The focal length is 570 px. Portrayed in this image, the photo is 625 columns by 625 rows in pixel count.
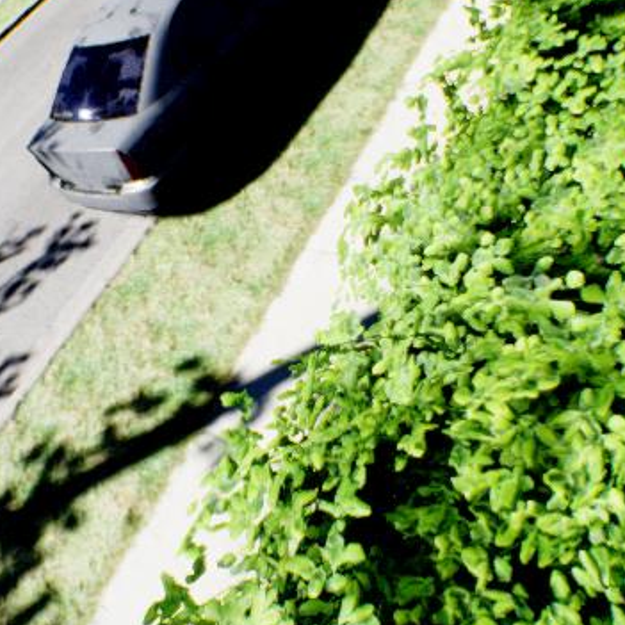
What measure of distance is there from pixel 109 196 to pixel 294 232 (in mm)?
1975

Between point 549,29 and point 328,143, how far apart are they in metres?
3.53

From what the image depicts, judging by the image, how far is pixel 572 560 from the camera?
1.65m

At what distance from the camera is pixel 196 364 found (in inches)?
180

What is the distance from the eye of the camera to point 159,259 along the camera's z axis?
553 centimetres

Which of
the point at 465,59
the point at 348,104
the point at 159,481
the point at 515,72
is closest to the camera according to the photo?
the point at 515,72

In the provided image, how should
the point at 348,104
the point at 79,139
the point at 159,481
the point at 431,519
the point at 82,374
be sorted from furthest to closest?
the point at 348,104, the point at 79,139, the point at 82,374, the point at 159,481, the point at 431,519

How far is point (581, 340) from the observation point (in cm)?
166

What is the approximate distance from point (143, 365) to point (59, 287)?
1.98 m

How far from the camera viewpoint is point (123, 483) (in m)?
4.14

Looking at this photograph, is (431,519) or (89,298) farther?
(89,298)

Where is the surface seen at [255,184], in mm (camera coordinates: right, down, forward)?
(-592, -1305, 5688)

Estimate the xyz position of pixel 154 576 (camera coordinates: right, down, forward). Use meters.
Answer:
(-1.03, 1.69, 3.66)

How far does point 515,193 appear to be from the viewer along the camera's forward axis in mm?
2077

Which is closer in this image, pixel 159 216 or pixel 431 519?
pixel 431 519

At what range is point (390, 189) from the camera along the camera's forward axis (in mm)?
2428

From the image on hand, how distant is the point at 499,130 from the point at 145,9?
455 centimetres

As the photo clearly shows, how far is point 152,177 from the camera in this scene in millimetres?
5240

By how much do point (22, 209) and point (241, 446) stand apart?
275 inches

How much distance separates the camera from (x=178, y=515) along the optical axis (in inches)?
152

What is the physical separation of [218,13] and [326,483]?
18.0 feet

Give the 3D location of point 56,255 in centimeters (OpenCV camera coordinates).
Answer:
(-300, -67, 642)

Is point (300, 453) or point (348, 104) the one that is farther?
point (348, 104)
